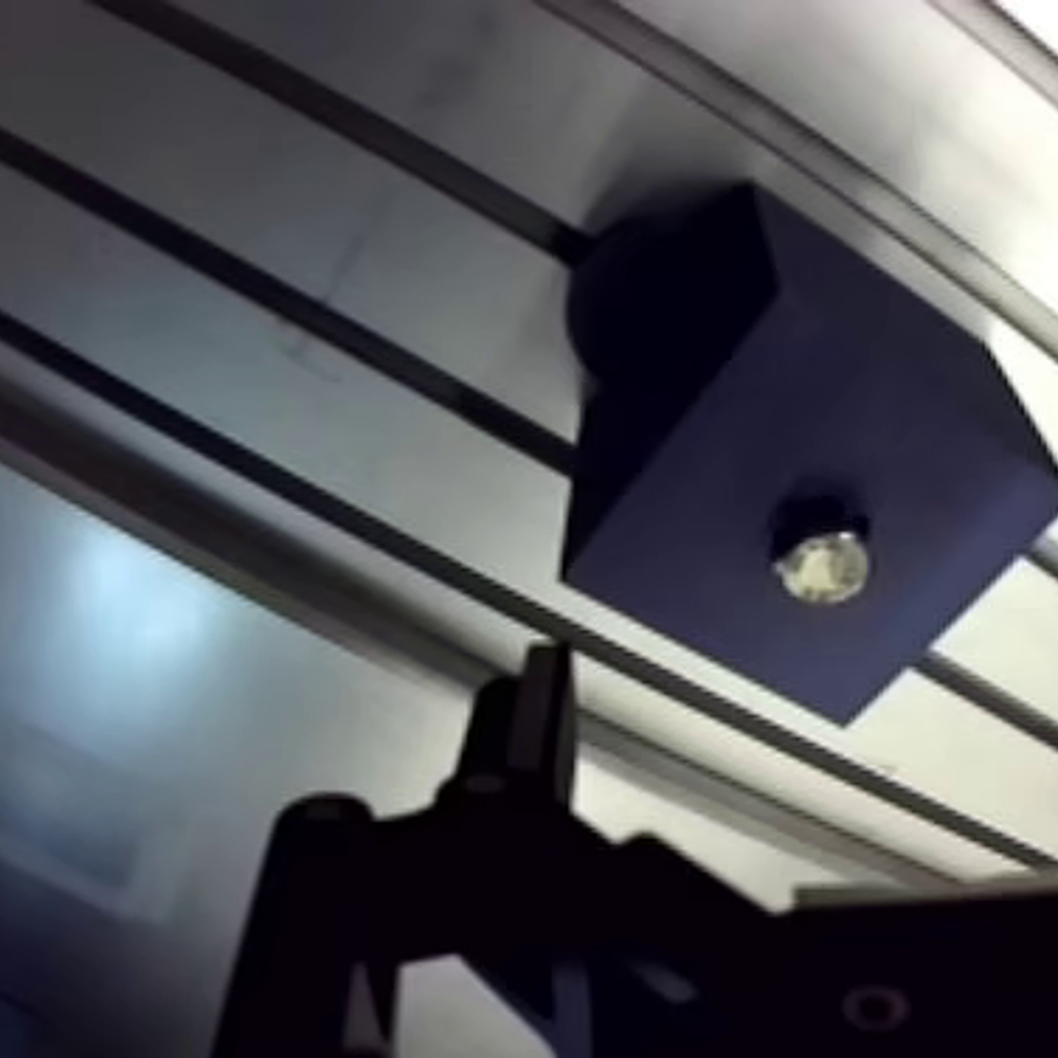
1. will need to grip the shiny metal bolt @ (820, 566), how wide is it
0.017 m
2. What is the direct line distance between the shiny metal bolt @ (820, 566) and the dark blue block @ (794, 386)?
0.035 m
